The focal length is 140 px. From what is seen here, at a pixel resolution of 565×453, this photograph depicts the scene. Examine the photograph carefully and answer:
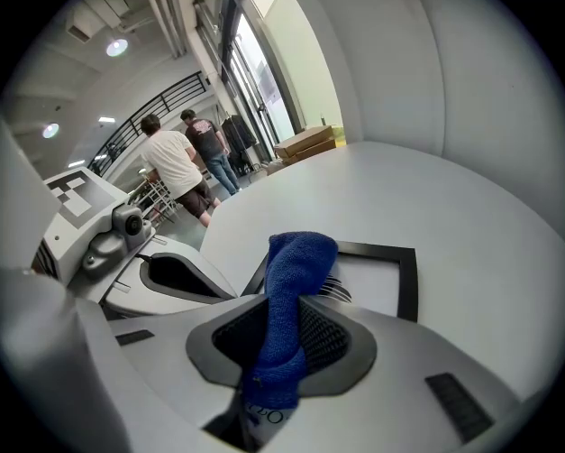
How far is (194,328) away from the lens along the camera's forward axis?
0.147 feet

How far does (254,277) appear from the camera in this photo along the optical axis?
0.144m

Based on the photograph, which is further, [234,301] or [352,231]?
[352,231]

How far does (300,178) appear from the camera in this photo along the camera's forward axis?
0.334 m

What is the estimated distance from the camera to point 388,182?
0.642 feet

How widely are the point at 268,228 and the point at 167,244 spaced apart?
0.143 meters

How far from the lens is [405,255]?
3.77 inches

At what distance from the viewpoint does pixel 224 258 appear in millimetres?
204

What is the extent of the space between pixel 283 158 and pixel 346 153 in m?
0.330

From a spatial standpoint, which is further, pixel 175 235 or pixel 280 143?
pixel 175 235

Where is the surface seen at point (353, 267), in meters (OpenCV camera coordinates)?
(0.066, 0.038, 0.115)

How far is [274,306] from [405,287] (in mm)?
104

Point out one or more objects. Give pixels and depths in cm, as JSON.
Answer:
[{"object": "cloth", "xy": [297, 285], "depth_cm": 10.0}]

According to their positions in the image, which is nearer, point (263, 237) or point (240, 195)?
point (263, 237)

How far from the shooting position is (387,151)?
0.973 feet

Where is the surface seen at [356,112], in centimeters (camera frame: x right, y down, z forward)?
(26.5, -41.2, 37.3)

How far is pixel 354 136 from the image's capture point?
0.445 metres
